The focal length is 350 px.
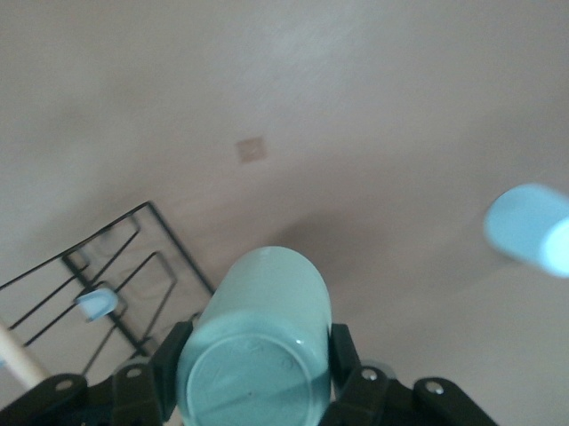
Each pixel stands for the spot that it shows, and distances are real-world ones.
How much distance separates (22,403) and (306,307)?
0.312 feet

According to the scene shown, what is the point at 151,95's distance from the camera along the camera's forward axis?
35.3 cm

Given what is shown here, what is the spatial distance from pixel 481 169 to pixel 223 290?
322mm

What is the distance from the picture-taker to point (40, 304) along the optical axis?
1.390 feet

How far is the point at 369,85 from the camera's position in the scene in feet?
1.118

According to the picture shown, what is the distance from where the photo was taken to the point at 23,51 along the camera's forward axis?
0.347m

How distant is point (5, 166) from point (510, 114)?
541 millimetres

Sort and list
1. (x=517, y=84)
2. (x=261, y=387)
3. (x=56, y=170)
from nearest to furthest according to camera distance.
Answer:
1. (x=261, y=387)
2. (x=517, y=84)
3. (x=56, y=170)

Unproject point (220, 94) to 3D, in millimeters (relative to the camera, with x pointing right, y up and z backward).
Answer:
(-67, 122, -350)

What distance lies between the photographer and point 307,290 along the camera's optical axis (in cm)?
15.8

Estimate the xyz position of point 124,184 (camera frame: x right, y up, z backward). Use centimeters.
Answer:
(-17.9, 3.4, -38.0)

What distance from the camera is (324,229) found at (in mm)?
384

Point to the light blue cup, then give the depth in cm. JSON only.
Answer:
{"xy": [530, 229], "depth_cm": 30.9}

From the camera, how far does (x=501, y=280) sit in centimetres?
38.9

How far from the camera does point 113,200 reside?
1.264ft

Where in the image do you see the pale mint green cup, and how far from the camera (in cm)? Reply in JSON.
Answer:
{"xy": [260, 328], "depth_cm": 11.8}

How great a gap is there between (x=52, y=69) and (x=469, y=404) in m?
0.438

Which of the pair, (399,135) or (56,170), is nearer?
(399,135)

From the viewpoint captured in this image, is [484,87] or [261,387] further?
[484,87]
